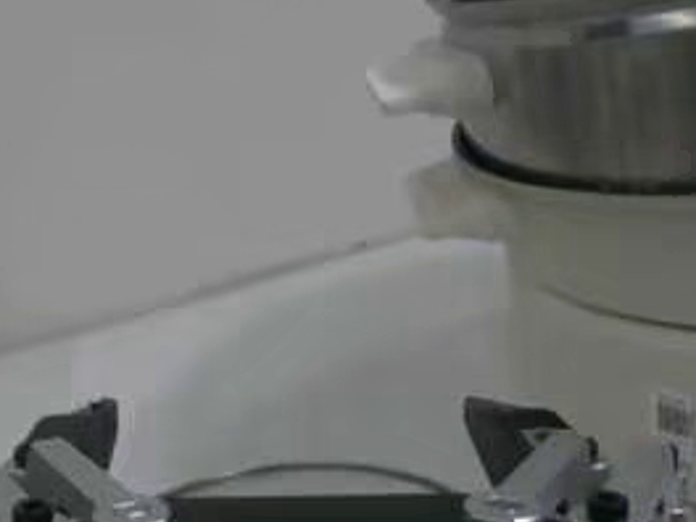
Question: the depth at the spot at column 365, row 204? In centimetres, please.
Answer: 72.3 centimeters

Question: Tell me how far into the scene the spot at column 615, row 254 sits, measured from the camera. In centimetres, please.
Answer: 33.9 centimeters

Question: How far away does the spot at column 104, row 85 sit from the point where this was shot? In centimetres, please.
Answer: 66.6 centimeters

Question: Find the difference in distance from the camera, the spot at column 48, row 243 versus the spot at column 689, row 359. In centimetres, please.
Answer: 36.8 centimeters

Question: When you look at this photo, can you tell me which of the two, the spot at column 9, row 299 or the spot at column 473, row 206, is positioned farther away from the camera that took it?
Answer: The spot at column 9, row 299

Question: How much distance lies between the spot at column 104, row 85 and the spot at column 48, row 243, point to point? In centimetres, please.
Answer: 14.3 centimeters

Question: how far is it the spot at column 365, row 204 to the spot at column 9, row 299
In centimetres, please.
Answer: 31.4 centimeters

